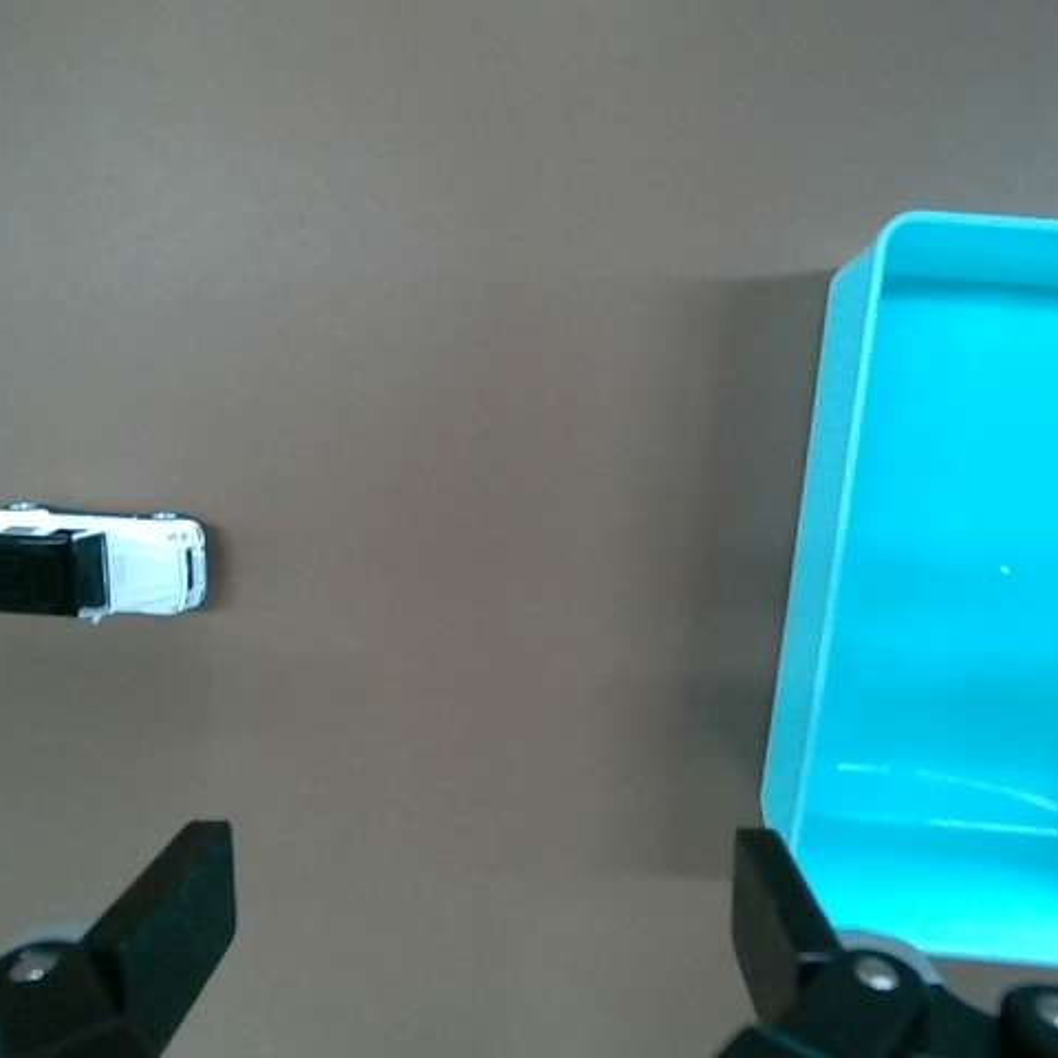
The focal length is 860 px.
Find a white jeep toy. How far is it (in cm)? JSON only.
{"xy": [20, 556], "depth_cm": 41.8}
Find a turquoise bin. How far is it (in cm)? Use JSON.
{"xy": [1006, 776], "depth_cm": 47.6}
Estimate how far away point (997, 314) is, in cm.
42.5
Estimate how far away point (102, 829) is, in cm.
50.6
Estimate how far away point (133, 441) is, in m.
0.46
